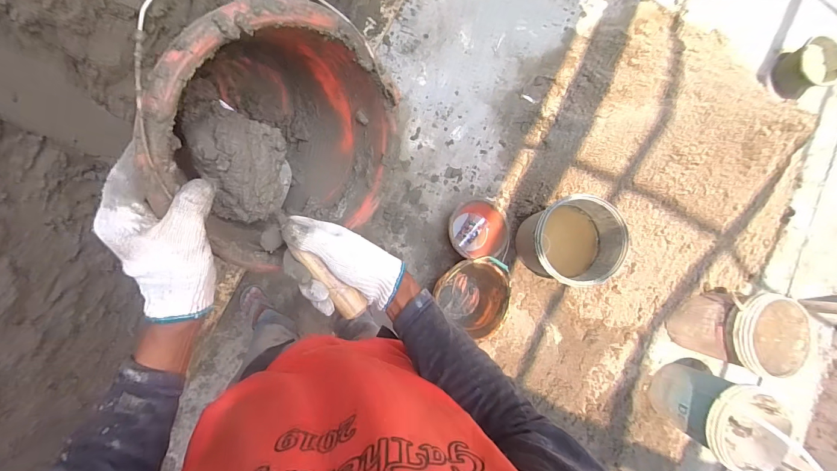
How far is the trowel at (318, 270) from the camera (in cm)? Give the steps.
Edges: (195, 126), (367, 300)
Physical size ≈ 28.9 cm
Size in the image = √((367 - 195)² + (300 - 126)²) = 245 px
Focal length ≈ 360 px
Distance from the camera = focal length · physical size / size in the image = 360 · 28.9 / 245 = 42.5 cm
